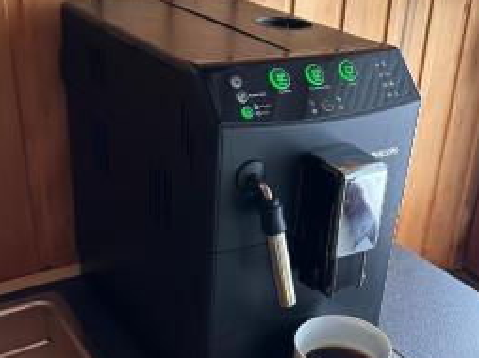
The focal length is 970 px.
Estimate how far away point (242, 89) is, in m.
0.728
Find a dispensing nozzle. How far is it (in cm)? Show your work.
Location: (270, 230)
Endpoints: (251, 162), (293, 306)
Span in the image = sqrt((293 - 251)^2 + (306 - 162)^2) = 150 px
Real span ≈ 11.4 cm
Distance from the camera = focal length * real span / span in the image = 970 * 11.4 / 150 = 73.7 cm
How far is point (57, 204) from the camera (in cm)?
104.2
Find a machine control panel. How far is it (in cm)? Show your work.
Location: (312, 87)
Endpoints: (214, 97), (412, 80)
Span in the image = sqrt((412 - 214)^2 + (97 - 80)^2) = 199 px
Real span ≈ 15.6 cm
Distance from the camera = focal length * real span / span in the image = 970 * 15.6 / 199 = 76.0 cm
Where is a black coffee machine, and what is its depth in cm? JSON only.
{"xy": [244, 211], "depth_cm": 76.0}
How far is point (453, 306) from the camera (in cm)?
105.9
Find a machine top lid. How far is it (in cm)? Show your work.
Location: (215, 31)
Endpoints: (65, 12), (381, 46)
Span in the image = sqrt((381 - 65)^2 + (46 - 12)^2) = 318 px
Real span ≈ 28.0 cm
Distance from the camera = focal length * real span / span in the image = 970 * 28.0 / 318 = 85.4 cm
